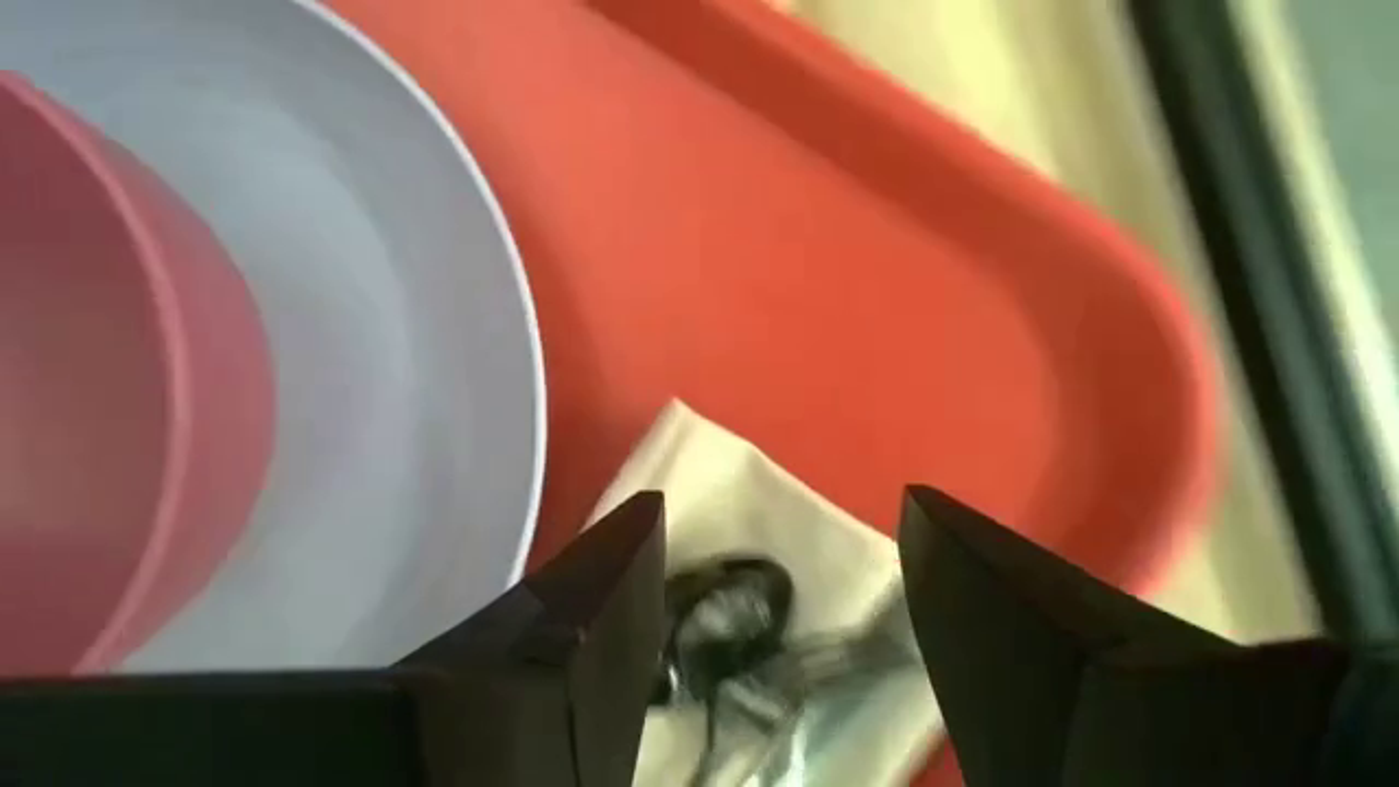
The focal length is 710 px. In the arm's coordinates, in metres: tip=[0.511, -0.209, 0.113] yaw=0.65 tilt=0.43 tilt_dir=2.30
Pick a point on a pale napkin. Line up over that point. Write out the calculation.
Pale napkin: at (739, 510)
Going straight down, the gripper lands at: (766, 485)
Offset right in the picture ~ -0.007 m
Offset up in the picture ~ -0.006 m
Picture right, in the arm's axes = (cos(yaw), sin(yaw)) = (cos(0.65), sin(0.65)) = (0.796, 0.605)
Picture up, in the arm's axes = (-sin(yaw), cos(yaw)) = (-0.605, 0.796)
Move = offset right * picture right + offset up * picture up = -0.007 * (0.796, 0.605) + (-0.006) * (-0.605, 0.796) = (-0.002, -0.009) m
Target = tip + move = (0.511, -0.209) + (-0.002, -0.009) = (0.509, -0.218) m
Distance to move = sqrt((-0.002)**2 + (-0.009)**2) = 0.009 m
Lined up before moving (within 0.02 m)? 0.009 < 0.02, so yes
